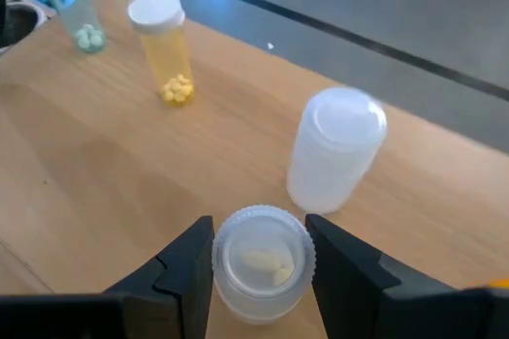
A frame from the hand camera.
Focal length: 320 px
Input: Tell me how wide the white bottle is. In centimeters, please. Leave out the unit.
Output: 3.5
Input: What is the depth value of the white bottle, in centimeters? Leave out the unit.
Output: 11.6
